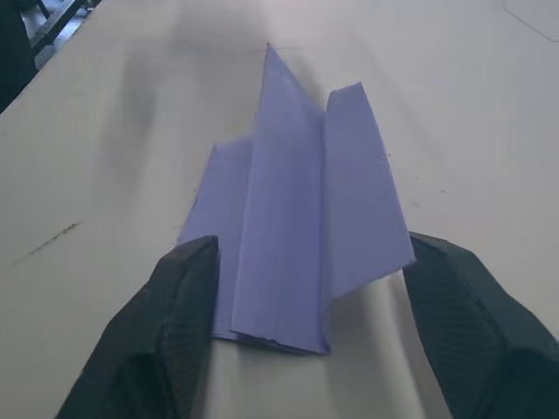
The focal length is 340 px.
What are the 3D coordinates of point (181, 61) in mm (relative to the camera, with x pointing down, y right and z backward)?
(-78, -53, -181)

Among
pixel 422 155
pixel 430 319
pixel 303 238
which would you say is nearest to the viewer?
pixel 430 319

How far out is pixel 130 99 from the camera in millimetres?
156

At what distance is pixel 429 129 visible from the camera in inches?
6.06

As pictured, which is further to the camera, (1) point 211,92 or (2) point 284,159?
(1) point 211,92

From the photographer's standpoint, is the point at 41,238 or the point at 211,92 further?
the point at 211,92

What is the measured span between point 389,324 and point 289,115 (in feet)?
0.263

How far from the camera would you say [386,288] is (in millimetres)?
101

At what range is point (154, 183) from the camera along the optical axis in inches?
5.00

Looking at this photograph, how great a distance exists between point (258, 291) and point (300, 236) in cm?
2.2

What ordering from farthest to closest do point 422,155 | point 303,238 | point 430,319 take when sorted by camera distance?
point 422,155
point 303,238
point 430,319

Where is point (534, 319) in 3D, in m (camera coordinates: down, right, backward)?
(0.020, 0.046, -0.060)

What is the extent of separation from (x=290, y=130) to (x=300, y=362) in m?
0.078

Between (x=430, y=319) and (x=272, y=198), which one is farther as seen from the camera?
(x=272, y=198)

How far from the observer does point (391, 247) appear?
0.263ft

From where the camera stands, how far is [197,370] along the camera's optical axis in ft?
0.249

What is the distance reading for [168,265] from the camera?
0.245 ft

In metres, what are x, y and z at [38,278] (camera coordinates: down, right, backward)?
(0.021, -0.072, -0.100)

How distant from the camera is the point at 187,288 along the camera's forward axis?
2.81 inches

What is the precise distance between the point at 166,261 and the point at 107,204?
5.6 cm

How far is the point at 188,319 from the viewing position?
0.071 m

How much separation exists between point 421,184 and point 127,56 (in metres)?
0.160

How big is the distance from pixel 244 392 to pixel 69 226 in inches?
3.05
